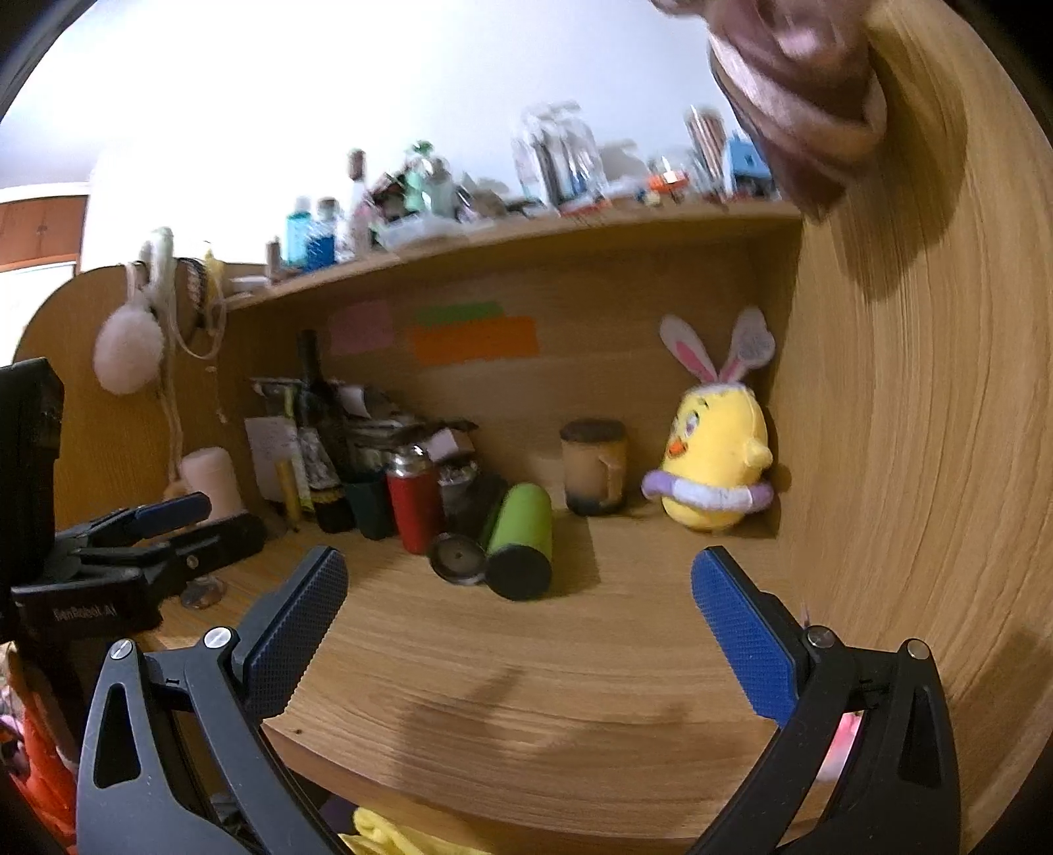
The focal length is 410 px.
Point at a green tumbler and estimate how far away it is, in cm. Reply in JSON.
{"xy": [520, 541], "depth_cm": 37.2}
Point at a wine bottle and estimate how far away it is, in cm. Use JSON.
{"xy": [320, 419], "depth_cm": 50.4}
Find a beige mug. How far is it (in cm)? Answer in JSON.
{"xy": [593, 443], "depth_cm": 50.5}
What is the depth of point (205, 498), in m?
0.20
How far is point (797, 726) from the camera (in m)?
0.04
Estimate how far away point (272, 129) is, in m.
0.60
